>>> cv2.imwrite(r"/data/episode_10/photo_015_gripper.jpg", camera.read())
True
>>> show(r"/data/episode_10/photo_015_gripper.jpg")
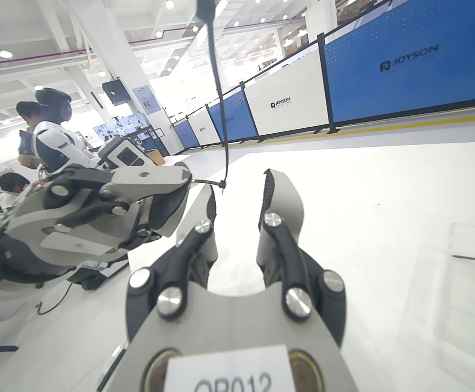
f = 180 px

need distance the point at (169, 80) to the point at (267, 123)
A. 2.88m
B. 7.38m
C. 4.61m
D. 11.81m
C. 4.61m
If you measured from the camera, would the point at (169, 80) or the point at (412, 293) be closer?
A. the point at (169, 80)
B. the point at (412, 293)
B. the point at (412, 293)
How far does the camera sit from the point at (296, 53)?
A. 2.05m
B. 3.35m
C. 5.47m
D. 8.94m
A. 2.05m
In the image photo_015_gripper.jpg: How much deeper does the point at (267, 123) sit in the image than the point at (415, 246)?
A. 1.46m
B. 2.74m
B. 2.74m
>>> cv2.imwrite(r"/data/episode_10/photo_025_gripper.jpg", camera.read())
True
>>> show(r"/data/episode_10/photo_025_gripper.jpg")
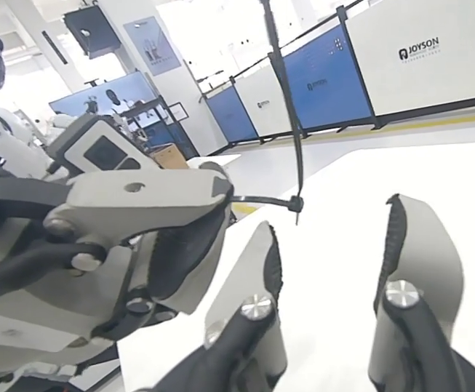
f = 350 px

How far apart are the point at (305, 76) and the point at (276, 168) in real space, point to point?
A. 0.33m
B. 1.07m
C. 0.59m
B. 1.07m
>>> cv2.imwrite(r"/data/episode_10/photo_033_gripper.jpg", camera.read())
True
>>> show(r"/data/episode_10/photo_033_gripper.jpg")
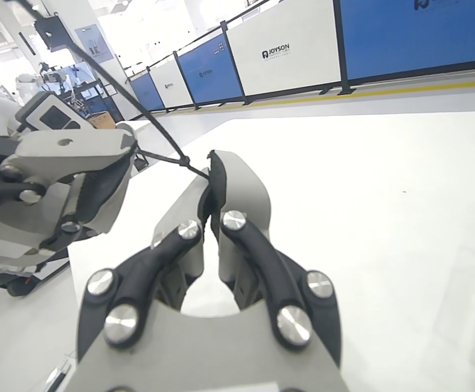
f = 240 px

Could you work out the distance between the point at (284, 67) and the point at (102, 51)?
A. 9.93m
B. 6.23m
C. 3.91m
C. 3.91m
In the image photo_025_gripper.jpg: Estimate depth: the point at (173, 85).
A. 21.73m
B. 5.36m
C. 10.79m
B. 5.36m
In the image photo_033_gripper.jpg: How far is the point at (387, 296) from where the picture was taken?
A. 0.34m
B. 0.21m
B. 0.21m
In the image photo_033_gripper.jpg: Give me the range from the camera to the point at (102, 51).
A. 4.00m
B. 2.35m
A. 4.00m
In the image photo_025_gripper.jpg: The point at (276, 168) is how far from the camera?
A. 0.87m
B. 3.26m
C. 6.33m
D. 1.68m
B. 3.26m
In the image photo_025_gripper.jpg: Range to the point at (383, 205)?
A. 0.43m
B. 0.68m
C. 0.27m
A. 0.43m
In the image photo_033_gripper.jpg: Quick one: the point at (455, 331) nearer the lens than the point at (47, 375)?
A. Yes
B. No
A. Yes
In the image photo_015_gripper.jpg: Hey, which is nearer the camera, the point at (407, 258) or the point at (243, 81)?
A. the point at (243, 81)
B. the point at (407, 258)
B. the point at (407, 258)
